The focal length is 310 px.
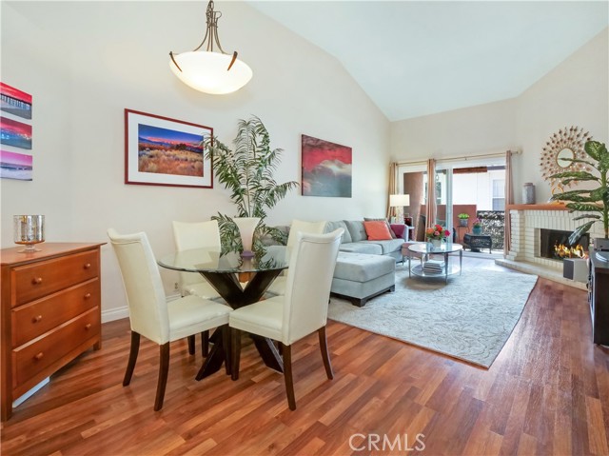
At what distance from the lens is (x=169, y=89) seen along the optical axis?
3385mm

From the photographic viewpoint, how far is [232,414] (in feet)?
5.44

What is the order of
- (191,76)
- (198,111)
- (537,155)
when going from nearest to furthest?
(191,76) < (198,111) < (537,155)

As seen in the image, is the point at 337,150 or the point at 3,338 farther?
the point at 337,150

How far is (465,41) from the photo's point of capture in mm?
4754

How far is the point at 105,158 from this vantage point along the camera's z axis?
296 cm

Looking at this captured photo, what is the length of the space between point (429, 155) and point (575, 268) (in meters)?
3.87

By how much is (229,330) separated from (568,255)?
5.58m

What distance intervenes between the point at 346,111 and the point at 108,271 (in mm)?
4991

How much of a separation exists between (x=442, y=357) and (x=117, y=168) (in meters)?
3.38

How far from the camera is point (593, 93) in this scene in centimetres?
455

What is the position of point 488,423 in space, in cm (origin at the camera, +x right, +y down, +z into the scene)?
(96, 102, 159)

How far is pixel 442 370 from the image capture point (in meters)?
2.11

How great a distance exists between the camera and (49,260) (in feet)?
6.12

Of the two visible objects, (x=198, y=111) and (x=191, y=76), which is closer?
(x=191, y=76)

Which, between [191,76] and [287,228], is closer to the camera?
[191,76]

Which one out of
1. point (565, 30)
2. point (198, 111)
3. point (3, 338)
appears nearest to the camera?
point (3, 338)

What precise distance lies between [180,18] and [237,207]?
2221 mm

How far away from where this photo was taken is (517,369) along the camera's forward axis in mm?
2111

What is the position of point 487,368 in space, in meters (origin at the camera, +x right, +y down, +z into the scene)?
(1.27, 0.98, 2.12)

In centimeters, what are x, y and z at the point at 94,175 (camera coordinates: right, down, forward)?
(-199, -50, 289)

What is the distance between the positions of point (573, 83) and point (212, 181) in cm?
575

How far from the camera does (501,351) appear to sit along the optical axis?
2373 mm
